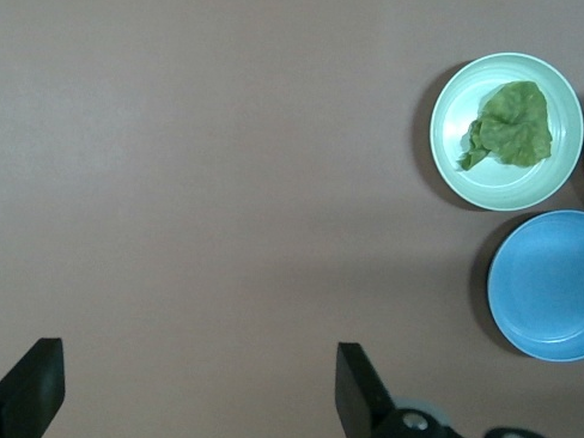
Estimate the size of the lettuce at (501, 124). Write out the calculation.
Actual size ≈ 9.5 cm
Edges: (469, 126), (547, 123)
Size in pixels = √((547 − 469)² + (126 − 123)²) = 78 px
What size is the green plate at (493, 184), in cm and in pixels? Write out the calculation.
Actual size ≈ 19.8 cm
Edges: (506, 53), (506, 210)
Size in pixels = 210 − 53 = 157 px
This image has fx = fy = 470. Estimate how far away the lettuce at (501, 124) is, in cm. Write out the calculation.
Distance = focal length × actual size / size in pixels = 470 × 9.5 / 78 = 57.2 cm
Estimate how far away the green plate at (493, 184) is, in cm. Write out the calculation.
Distance = focal length × actual size / size in pixels = 470 × 19.8 / 157 = 59.3 cm
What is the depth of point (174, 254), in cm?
59.5
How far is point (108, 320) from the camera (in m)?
0.595
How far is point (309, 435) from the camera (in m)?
0.611
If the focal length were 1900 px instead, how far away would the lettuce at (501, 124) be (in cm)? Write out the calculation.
Distance = focal length × actual size / size in pixels = 1900 × 9.5 / 78 = 231.4 cm
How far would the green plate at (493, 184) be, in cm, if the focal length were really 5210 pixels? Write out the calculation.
Distance = focal length × actual size / size in pixels = 5210 × 19.8 / 157 = 657.1 cm
